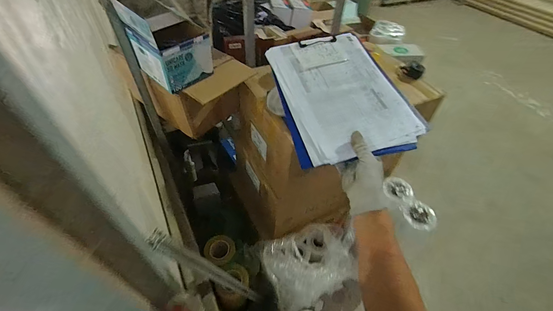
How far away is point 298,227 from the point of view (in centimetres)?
117.0

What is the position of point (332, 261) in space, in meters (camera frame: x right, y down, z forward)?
(0.235, 0.443, 1.077)

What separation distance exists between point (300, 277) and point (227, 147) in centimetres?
94.9

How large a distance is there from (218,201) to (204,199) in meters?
0.086

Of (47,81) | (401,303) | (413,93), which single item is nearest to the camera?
(47,81)

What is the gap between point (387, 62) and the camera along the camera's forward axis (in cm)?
109.6

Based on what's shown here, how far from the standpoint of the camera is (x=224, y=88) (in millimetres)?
843

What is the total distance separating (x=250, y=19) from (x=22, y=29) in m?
0.776

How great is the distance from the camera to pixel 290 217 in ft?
3.556

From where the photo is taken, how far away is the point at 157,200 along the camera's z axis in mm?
800

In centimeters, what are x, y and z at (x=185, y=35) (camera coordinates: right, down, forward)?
(-27.3, -36.1, 77.1)

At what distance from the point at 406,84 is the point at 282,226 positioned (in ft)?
2.506

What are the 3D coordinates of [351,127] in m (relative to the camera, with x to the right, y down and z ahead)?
(0.142, -0.053, 0.489)

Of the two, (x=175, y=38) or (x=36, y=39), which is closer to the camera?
(x=36, y=39)

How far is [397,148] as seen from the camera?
473mm

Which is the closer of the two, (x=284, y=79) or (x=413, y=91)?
(x=284, y=79)

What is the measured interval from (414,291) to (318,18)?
1275mm

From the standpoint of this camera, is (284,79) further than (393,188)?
No

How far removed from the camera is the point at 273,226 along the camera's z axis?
107.4cm

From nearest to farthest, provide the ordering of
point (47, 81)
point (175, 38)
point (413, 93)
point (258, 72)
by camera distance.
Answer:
point (47, 81) → point (175, 38) → point (258, 72) → point (413, 93)

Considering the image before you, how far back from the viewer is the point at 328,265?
1080mm

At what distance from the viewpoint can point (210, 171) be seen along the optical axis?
140.4 centimetres

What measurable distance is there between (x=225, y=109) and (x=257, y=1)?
21.96 inches
